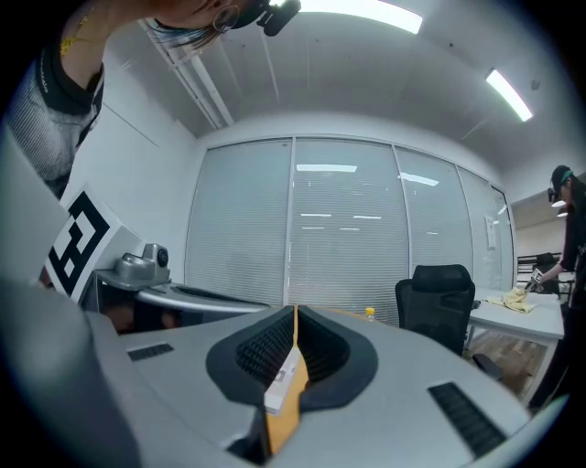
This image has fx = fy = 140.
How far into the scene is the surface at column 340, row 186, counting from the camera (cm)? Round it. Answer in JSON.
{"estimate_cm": 119}
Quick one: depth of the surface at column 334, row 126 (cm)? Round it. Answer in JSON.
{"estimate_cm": 129}
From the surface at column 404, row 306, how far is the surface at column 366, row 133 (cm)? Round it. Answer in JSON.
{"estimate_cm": 171}
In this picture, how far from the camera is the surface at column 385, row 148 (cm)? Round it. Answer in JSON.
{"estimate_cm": 122}
